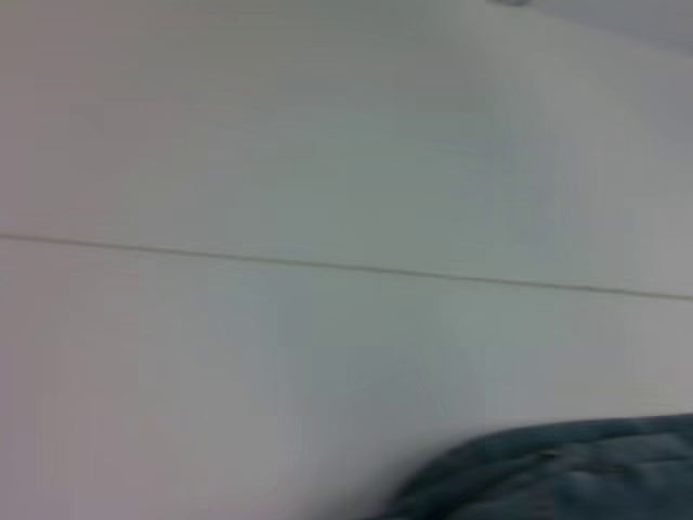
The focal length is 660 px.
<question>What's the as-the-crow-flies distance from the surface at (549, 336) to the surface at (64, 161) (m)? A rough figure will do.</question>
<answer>0.31 m</answer>
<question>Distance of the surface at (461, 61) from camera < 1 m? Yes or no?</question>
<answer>Yes</answer>
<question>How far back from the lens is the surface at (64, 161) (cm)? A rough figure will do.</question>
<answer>38 cm</answer>
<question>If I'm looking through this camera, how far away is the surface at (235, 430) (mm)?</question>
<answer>291 mm</answer>
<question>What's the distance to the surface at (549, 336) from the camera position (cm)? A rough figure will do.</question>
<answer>42 cm</answer>
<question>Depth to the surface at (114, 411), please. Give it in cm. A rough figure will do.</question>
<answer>28 cm</answer>
